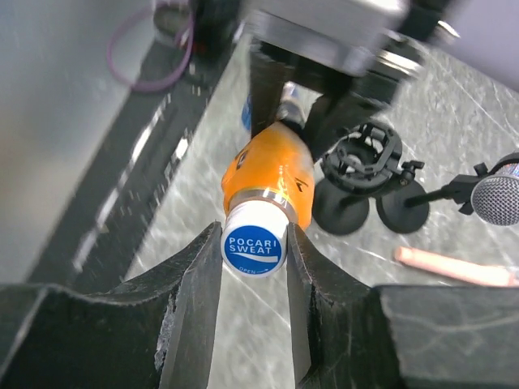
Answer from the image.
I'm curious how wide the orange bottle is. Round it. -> approx. 0.05 m
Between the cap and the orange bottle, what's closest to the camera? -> the cap
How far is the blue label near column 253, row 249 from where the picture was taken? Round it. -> approx. 0.14 m
